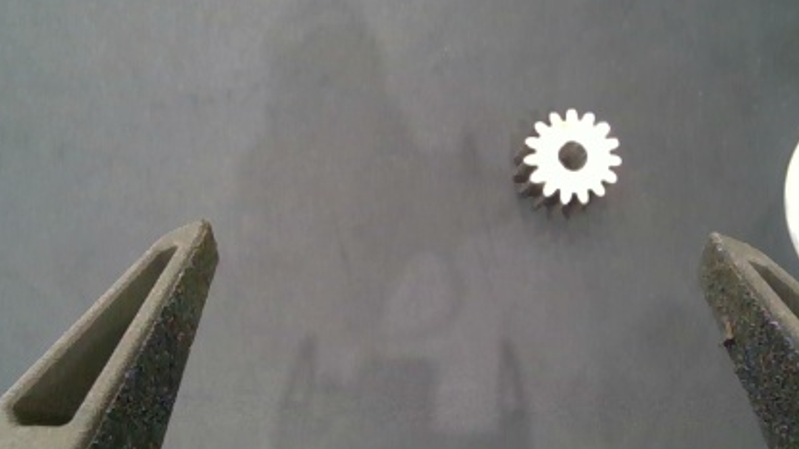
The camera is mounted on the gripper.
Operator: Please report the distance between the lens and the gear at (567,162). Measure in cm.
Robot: 34.4
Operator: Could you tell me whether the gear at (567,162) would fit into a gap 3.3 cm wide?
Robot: no
